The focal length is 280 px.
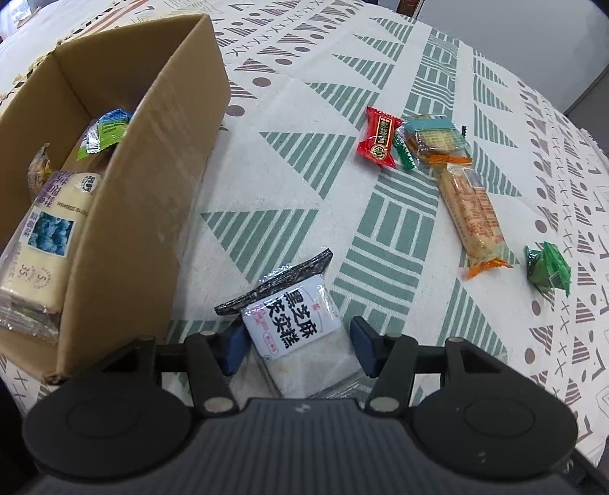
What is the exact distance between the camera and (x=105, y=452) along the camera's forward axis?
0.036 metres

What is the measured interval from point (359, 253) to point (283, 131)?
4.64 inches

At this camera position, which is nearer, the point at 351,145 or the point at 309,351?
the point at 309,351

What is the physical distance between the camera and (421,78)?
27.9cm

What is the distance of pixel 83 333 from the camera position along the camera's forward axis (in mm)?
70

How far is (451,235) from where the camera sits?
20.2cm

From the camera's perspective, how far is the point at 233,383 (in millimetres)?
154

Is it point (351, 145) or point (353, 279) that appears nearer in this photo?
point (353, 279)

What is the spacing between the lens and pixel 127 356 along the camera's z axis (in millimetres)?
79

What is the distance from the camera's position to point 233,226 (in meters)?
0.186

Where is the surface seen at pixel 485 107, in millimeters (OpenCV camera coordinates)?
(239, -191, 275)

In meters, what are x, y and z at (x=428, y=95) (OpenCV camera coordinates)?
(0.147, -0.182, 0.267)

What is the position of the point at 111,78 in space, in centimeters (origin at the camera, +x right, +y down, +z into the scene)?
(-15.2, -14.0, 15.6)

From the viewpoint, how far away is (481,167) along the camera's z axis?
0.774 feet

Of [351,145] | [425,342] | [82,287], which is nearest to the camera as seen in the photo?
[82,287]

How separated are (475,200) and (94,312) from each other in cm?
24.5

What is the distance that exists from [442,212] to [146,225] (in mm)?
207

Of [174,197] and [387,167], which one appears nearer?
[174,197]

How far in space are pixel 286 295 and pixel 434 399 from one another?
85 millimetres

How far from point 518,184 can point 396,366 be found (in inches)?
11.14

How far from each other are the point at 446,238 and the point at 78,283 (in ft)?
0.743

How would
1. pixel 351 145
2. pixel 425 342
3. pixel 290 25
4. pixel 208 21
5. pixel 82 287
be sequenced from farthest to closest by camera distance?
pixel 290 25
pixel 351 145
pixel 425 342
pixel 208 21
pixel 82 287

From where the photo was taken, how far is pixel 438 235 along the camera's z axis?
20.0 cm
